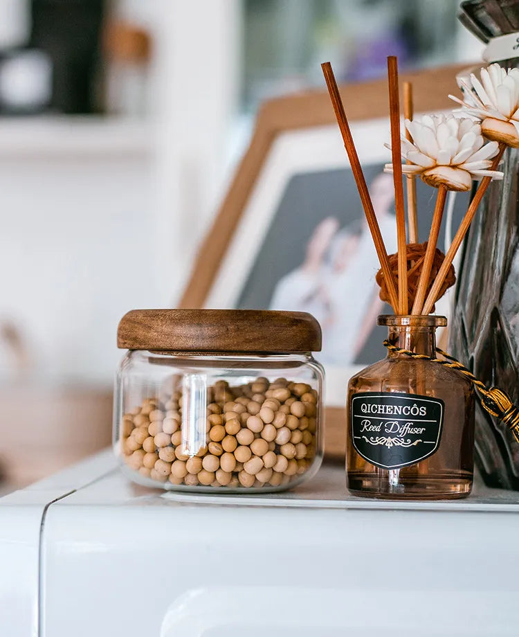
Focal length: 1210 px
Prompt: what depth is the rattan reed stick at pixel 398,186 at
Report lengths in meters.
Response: approx. 0.581 m

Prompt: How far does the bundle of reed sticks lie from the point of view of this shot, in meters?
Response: approx. 0.574 m

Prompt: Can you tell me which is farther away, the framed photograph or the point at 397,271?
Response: the framed photograph

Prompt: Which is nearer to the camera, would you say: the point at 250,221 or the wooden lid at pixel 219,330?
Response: the wooden lid at pixel 219,330

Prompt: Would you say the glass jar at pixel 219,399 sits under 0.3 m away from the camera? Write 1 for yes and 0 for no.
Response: 0

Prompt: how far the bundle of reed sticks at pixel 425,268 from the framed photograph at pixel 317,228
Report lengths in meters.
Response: approx. 0.201 m

